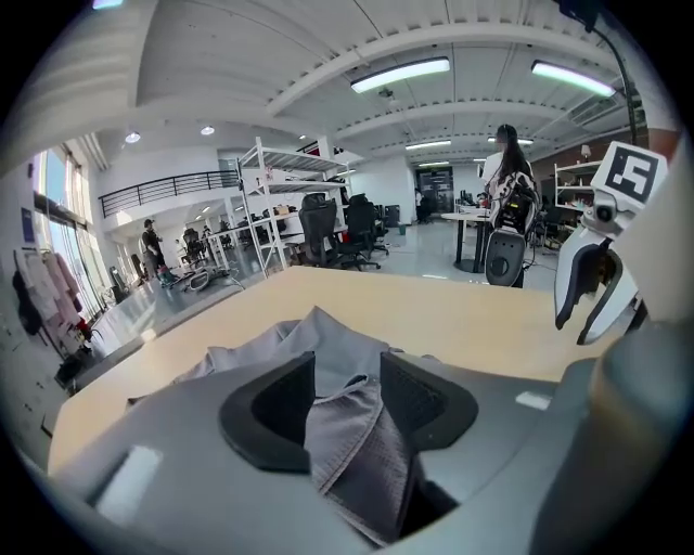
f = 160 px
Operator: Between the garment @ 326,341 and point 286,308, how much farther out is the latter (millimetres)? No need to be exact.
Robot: 143
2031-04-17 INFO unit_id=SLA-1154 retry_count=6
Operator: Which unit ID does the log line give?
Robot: The unit ID is SLA-1154.
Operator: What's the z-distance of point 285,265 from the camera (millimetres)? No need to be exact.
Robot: 2015
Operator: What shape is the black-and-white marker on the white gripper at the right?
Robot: It is square.
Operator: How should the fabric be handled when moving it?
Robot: Keep a gentle but firm grip on it and lift it slowly so it doesn't snag or slip.
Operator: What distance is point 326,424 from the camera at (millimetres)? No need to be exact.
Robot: 124
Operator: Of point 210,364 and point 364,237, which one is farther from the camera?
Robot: point 364,237
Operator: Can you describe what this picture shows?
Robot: A fisheye view from a robot gripper holding grey fabric over a light wooden table, in a large bright workspace with shelves, office chairs and people in the background.
